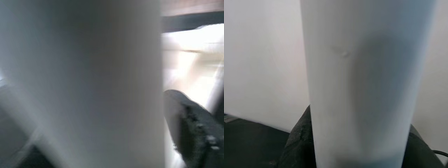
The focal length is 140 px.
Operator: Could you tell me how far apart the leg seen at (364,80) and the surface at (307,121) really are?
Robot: 3.7 cm
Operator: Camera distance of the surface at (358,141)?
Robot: 6.3 cm
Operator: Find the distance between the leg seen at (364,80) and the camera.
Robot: 5.7 cm
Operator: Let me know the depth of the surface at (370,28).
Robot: 5.0 cm
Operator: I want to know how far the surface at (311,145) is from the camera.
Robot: 6.4 cm
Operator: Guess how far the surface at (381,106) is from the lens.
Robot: 6.1 cm
